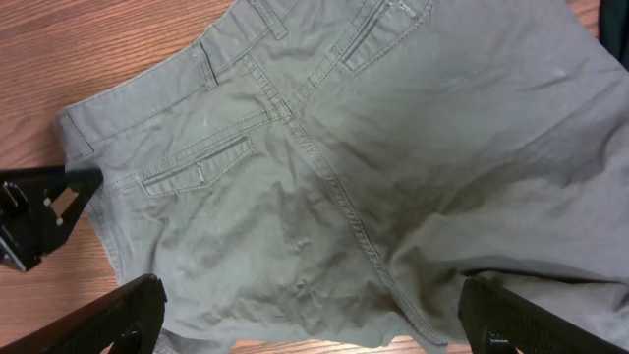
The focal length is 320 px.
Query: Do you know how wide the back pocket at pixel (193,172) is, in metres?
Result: 0.037
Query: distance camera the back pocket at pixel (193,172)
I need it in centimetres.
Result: 33.2
